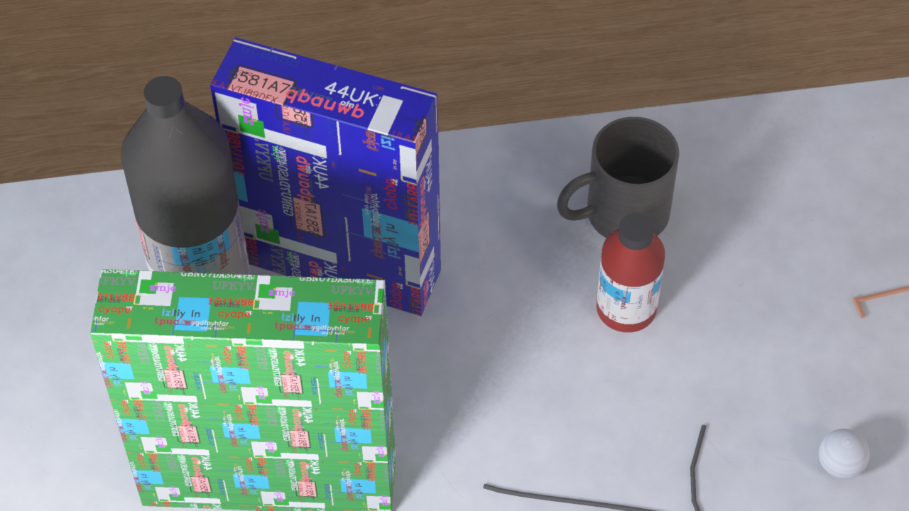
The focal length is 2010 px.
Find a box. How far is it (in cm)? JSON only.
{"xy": [249, 389], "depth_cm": 153.4}
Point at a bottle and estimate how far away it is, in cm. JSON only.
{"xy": [183, 186], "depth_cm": 160.8}
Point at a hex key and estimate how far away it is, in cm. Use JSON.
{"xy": [875, 296], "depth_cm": 182.3}
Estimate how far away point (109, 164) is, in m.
2.93
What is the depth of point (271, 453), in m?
1.62
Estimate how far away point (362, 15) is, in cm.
308.0
